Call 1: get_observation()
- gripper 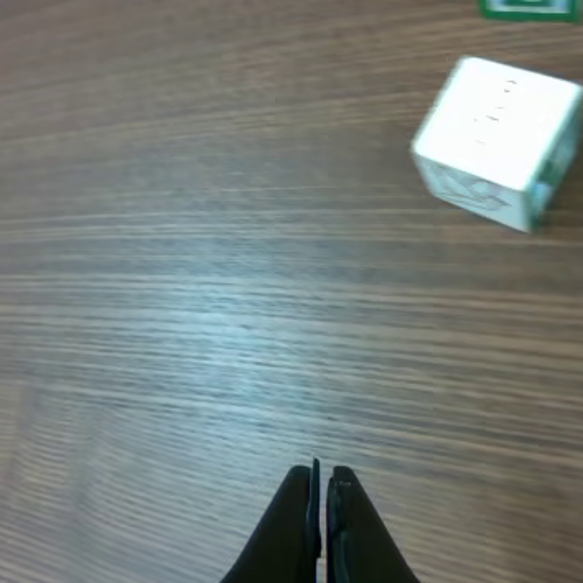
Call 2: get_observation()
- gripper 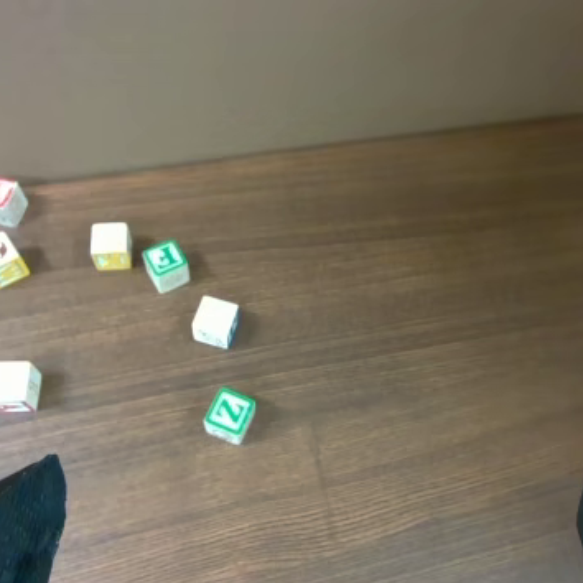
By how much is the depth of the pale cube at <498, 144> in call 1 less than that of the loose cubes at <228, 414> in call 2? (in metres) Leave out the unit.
0.270
